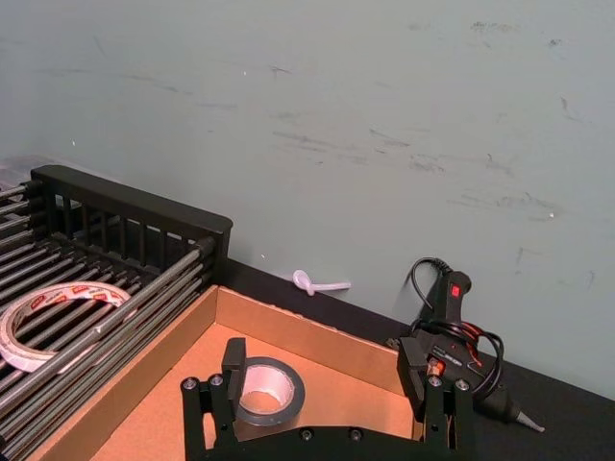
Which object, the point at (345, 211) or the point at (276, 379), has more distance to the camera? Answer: point at (345, 211)
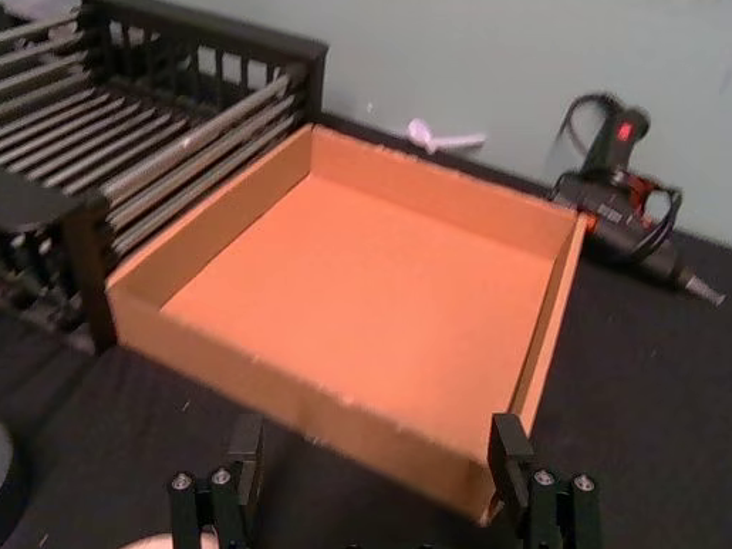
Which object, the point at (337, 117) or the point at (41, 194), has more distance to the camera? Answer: point at (337, 117)
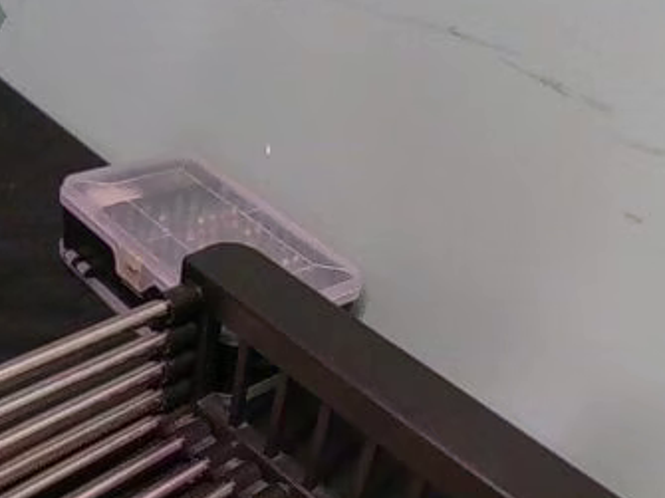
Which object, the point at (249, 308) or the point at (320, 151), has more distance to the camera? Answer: point at (320, 151)
